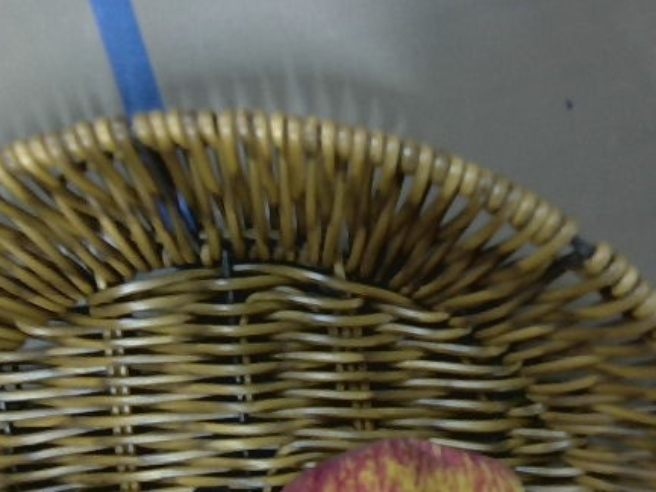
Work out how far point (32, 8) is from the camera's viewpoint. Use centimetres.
17.2 centimetres.

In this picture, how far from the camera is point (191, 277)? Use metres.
0.180 metres.

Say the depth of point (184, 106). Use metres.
0.175 metres.

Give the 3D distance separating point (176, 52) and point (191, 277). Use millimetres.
54 millimetres.

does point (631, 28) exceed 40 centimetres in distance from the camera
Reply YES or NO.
NO.

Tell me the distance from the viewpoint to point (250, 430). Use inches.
7.2 inches.

